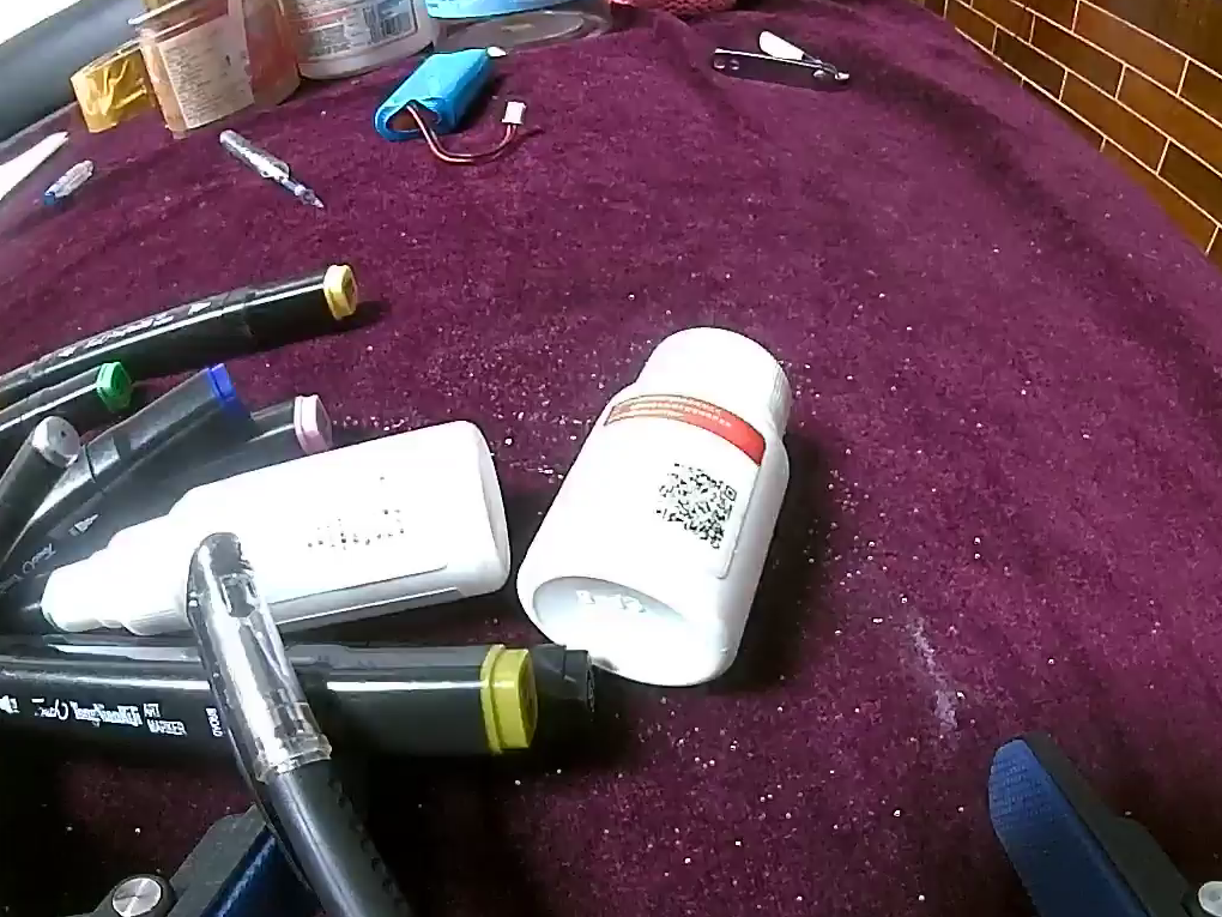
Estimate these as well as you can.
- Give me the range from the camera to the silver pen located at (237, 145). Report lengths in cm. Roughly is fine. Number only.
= 26
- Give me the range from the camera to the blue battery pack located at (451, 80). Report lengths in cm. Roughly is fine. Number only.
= 25
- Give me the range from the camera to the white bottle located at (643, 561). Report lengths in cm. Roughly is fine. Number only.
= 10
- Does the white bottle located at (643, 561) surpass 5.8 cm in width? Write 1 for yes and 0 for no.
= 0
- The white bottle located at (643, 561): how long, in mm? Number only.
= 59
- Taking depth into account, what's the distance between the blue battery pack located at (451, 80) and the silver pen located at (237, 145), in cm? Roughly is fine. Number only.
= 11
